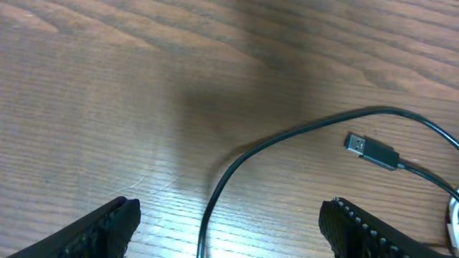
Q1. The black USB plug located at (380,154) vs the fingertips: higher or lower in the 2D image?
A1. Higher

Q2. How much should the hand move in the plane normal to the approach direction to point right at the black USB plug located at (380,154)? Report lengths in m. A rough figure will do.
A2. Right: 0.11 meters, down: 0.02 meters

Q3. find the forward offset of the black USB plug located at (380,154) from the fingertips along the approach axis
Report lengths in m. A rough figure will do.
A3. Approx. 0.08 meters

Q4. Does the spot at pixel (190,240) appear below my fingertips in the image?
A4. Yes

